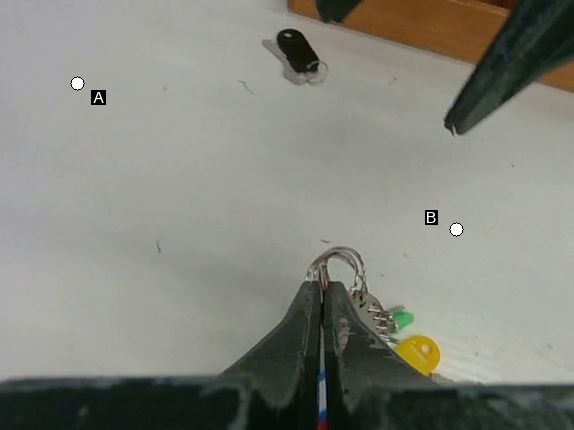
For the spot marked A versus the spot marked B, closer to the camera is the spot marked B.
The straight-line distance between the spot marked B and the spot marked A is twenty-nine centimetres.
